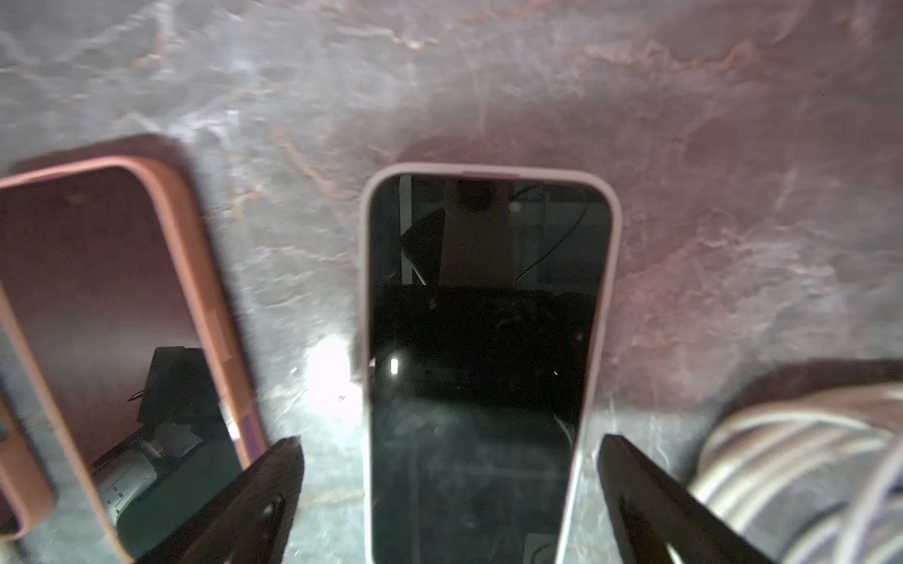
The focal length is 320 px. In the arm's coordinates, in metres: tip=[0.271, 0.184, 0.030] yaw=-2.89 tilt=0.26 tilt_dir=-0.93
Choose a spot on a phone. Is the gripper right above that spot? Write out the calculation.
Phone: at (483, 340)
Spot straight below the gripper: (452, 421)
Gap right in the image ≈ 0.010 m
Gap up in the image ≈ 0.028 m
Image right, in the arm's axes = (cos(yaw), sin(yaw)) = (cos(-2.89), sin(-2.89)) = (-0.969, -0.249)
Image up, in the arm's axes = (-sin(yaw), cos(yaw)) = (0.249, -0.969)
Move = gap right × image right + gap up × image up = 0.010 × (-0.969, -0.249) + 0.028 × (0.249, -0.969) = (-0.003, -0.030) m
New position = tip + move = (0.271, 0.184) + (-0.003, -0.030) = (0.268, 0.154) m
Length of the move = √((-0.003)² + (-0.030)²) = 0.030 m
Lined up (within 0.02 m)? 0.030 ≥ 0.02, so no
